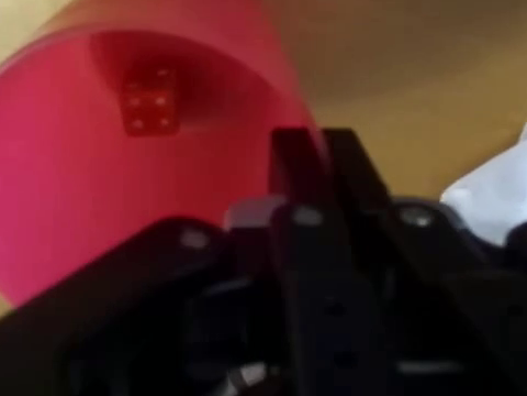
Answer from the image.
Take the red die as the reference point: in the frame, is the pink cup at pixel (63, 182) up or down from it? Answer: down
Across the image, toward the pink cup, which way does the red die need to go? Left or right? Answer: left
